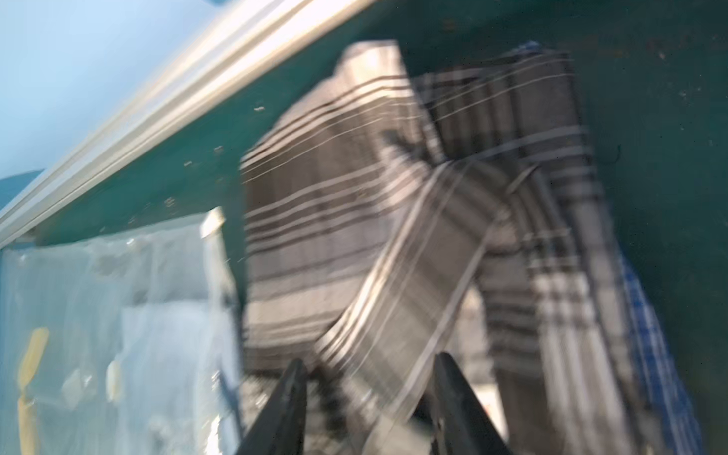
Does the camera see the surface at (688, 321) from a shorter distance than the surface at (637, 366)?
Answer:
No.
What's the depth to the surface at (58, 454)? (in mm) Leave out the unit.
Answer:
546
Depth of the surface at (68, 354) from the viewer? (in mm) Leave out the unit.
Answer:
537
